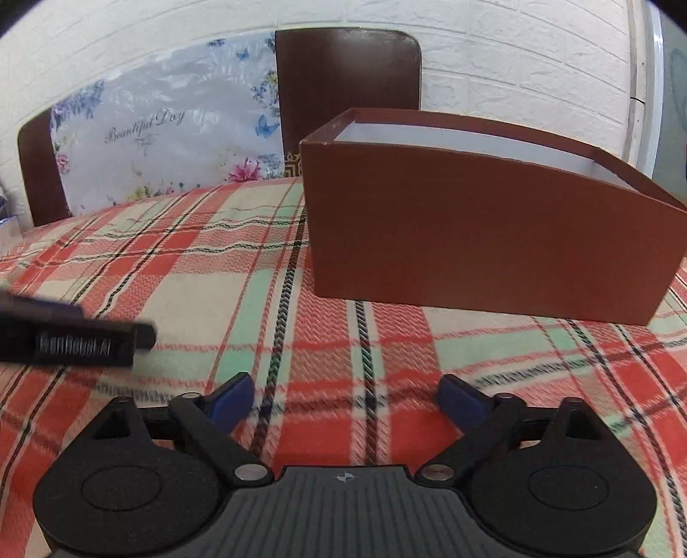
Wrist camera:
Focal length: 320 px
Of the point at x=132, y=291 and the brown box @ x=472, y=232, the lower depth value goes to the brown box @ x=472, y=232.
Seen from the camera, the point at x=205, y=102 lies at a depth of 367 mm.
The white brick wall @ x=515, y=65 appears at a camera distance of 365 mm.
Relative to the camera, the point at x=192, y=451 sits at a depth of 67 mm.
The point at x=197, y=100 and the point at x=187, y=231 differ in depth, and the closer of them is the point at x=187, y=231.
Looking through the camera, the point at x=511, y=220 is about 150 mm away.
